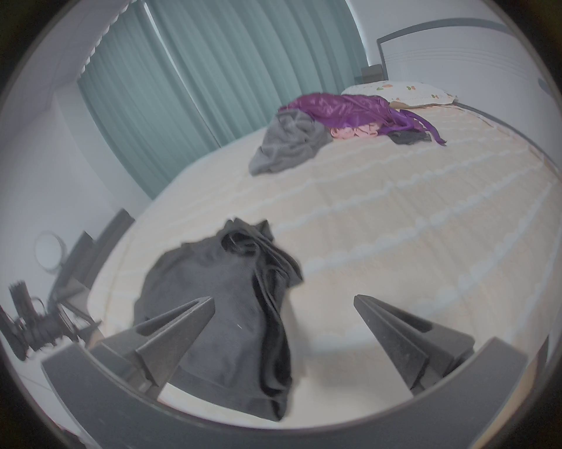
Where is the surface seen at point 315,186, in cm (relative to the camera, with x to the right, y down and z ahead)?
(5.9, -6.5, 25.3)

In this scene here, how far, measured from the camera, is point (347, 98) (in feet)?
1.083

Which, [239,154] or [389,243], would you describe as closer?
[389,243]

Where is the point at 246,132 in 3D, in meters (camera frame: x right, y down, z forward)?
(-0.351, -0.943, 1.389)

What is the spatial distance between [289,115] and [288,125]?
0.041 meters

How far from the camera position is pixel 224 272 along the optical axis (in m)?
0.177

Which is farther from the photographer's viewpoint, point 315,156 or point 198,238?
point 315,156

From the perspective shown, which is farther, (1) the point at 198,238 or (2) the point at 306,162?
(2) the point at 306,162

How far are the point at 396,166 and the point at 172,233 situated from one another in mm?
540

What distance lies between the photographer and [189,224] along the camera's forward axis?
0.355m

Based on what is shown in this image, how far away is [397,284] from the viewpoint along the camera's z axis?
0.110m

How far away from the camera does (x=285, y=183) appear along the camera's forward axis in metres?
0.301

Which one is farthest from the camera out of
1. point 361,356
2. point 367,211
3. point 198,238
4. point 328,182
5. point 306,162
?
point 306,162

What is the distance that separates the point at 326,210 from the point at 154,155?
2314 mm

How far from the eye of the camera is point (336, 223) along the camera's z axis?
18.5 centimetres

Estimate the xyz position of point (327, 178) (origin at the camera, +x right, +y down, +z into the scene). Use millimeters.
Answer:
(84, -83, 259)

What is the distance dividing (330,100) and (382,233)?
1.347 feet

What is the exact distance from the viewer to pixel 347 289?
12.8 centimetres

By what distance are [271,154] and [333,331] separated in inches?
13.47

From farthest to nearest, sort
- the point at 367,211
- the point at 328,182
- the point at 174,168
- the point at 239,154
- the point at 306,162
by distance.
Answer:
the point at 174,168 > the point at 239,154 > the point at 306,162 > the point at 328,182 > the point at 367,211

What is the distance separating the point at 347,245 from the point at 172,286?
0.258m

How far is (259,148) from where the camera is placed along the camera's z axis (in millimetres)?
385

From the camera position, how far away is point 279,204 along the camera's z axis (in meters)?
0.258
